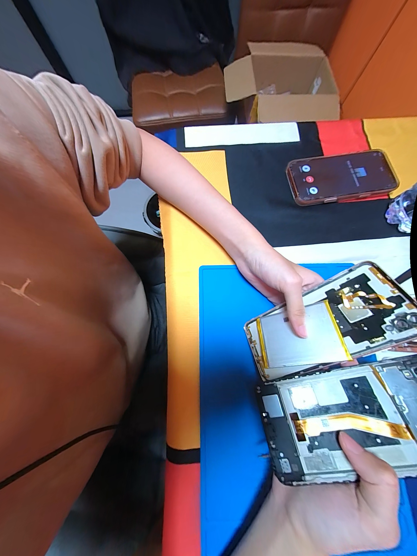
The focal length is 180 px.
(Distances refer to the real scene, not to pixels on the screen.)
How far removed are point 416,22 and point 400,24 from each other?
0.048 meters

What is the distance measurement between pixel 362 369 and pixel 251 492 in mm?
185

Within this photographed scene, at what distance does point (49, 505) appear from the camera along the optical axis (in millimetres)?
173

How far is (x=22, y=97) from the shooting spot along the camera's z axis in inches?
5.63

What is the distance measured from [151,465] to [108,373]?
33.1 cm

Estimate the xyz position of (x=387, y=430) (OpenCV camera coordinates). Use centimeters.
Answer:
(13.9, 11.9, 13.7)

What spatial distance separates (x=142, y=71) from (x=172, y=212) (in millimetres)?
1054

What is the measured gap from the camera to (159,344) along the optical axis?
1.489 feet

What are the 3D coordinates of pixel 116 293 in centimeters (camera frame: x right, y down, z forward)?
(-18.8, 3.1, 35.9)

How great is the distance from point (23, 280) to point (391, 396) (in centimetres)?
34.9

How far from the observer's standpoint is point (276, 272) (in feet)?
0.606

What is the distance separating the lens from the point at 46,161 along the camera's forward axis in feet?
0.530

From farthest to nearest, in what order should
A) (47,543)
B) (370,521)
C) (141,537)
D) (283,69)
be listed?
1. (283,69)
2. (141,537)
3. (47,543)
4. (370,521)

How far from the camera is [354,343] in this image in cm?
16.3

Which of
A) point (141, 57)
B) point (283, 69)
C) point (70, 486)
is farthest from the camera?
point (141, 57)

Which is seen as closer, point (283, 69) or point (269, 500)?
point (269, 500)

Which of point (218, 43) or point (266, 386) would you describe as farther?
point (218, 43)

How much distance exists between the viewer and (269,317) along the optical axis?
0.219 m

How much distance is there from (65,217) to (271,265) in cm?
23.0

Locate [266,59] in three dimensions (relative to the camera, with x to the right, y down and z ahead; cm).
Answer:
(21.7, -81.4, 65.9)

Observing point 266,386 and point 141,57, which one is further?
point 141,57

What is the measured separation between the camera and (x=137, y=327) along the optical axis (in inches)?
15.61

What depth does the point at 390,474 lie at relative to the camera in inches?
4.55
